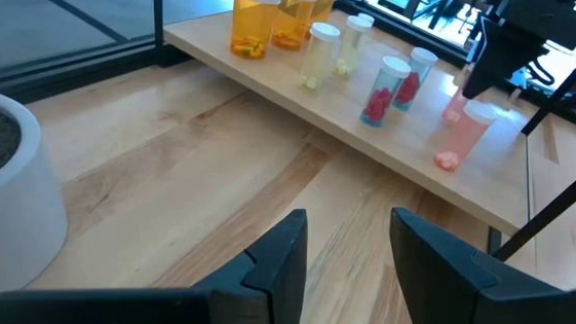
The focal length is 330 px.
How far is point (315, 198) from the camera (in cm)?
28.1
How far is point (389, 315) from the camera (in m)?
0.221
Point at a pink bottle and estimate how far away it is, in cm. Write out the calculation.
Position in the image: (477, 116)
Endpoints: (438, 166), (486, 104)
Apparent size = √((486 - 438)² + (166 - 104)²) = 78 px
Physical size ≈ 6.4 cm
Distance from the camera = focal length × physical size / apparent size = 330 × 6.4 / 78 = 27.1 cm
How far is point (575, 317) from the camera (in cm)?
3.8
